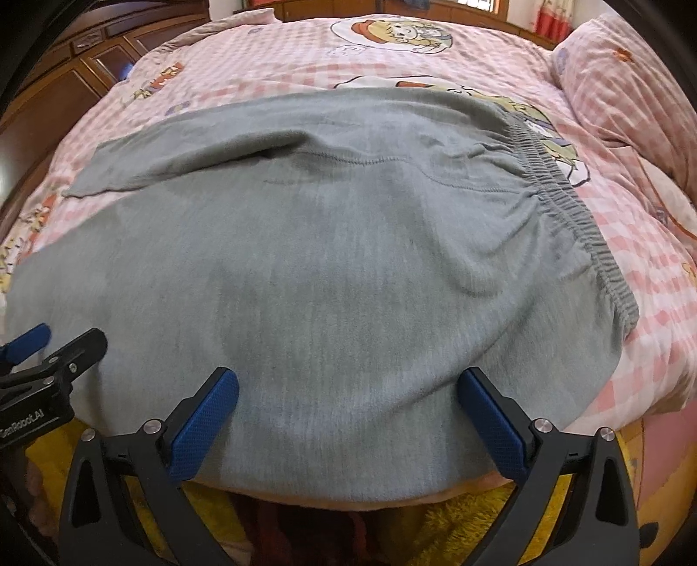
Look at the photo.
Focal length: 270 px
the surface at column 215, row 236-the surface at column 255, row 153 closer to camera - The surface at column 215, row 236
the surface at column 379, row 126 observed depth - 7.7 in
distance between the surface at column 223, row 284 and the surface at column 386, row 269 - 3.1 in
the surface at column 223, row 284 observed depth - 4.7 in
